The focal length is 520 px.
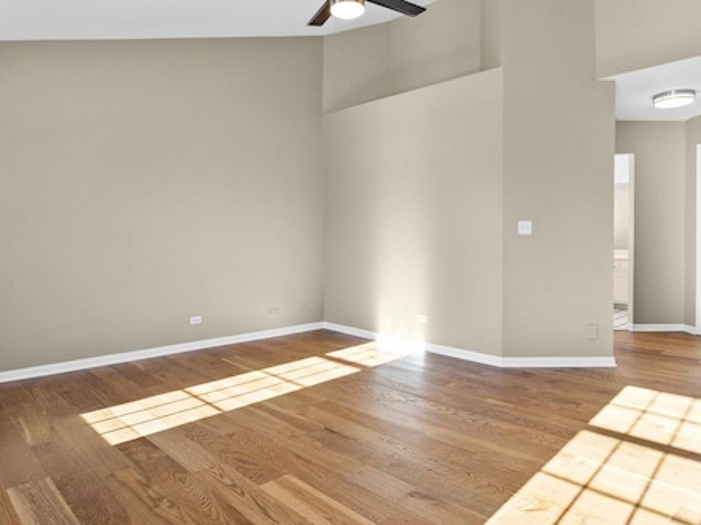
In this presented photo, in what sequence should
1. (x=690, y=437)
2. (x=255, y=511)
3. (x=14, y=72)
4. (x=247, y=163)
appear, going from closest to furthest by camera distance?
(x=255, y=511)
(x=690, y=437)
(x=14, y=72)
(x=247, y=163)

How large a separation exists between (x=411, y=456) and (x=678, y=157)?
5.39 metres

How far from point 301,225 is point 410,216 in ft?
4.79

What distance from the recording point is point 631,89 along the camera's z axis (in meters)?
4.72

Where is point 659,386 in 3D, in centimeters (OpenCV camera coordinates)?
(242, 96, 408)

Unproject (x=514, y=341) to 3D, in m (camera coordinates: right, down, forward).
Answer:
(1.47, 0.70, 4.68)

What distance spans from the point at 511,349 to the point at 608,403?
1.08m

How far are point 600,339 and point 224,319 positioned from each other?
3.74 m

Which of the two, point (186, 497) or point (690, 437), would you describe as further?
point (690, 437)

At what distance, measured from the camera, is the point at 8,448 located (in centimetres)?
307

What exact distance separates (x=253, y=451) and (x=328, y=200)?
12.7 feet

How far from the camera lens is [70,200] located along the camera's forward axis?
465 centimetres

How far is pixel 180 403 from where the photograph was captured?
381cm

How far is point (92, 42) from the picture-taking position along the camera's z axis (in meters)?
4.70

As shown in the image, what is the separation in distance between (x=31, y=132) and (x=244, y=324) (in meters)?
2.75

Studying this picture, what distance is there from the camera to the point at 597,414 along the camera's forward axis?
3472 millimetres

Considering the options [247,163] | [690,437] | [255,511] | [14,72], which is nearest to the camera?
[255,511]

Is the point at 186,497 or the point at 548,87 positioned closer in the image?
the point at 186,497

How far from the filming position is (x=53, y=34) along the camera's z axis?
4.34m

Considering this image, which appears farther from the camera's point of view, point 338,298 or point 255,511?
point 338,298

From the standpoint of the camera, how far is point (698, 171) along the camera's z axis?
5972 millimetres

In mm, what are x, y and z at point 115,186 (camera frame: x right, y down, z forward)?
(-2196, -717, 4889)

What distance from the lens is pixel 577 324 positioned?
15.2 ft
